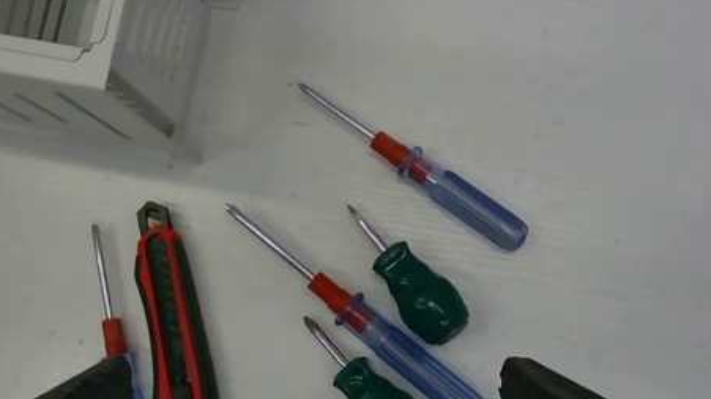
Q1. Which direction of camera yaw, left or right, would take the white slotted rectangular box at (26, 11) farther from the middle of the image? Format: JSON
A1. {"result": "right"}

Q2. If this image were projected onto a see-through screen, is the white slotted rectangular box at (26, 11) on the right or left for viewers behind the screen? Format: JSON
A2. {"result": "right"}

